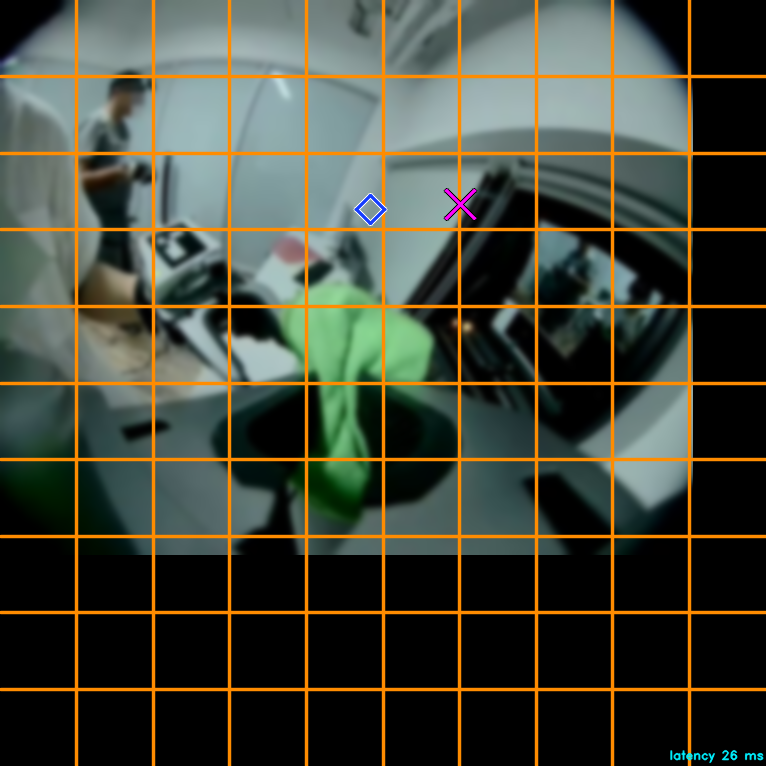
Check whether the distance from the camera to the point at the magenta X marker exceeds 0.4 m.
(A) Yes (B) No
A
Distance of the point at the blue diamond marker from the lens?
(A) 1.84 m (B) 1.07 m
A
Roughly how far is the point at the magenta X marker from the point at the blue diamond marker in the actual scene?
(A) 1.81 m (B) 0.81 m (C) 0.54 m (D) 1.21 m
D
